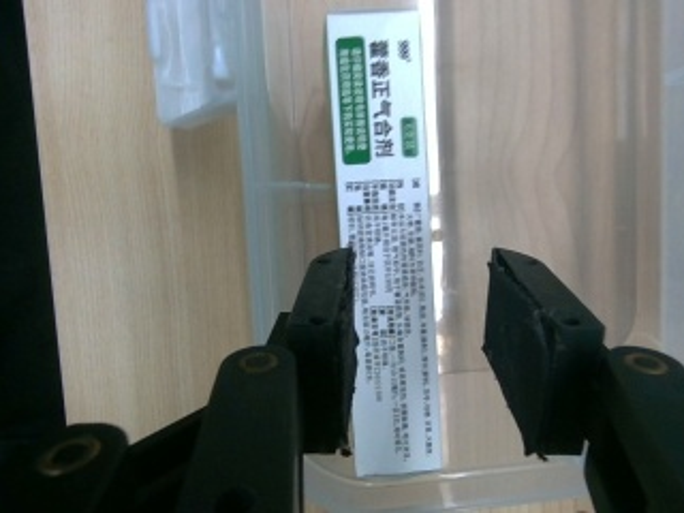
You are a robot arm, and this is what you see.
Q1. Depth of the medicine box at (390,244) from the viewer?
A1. Its depth is about 0.137 meters.

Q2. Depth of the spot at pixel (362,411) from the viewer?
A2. Its depth is about 0.141 meters.

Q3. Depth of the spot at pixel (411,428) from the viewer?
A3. Its depth is about 0.142 meters.

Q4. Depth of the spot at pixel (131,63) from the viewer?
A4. Its depth is about 0.224 meters.

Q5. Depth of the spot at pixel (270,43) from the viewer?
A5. Its depth is about 0.224 meters.

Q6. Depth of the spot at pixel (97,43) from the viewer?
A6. Its depth is about 0.223 meters.

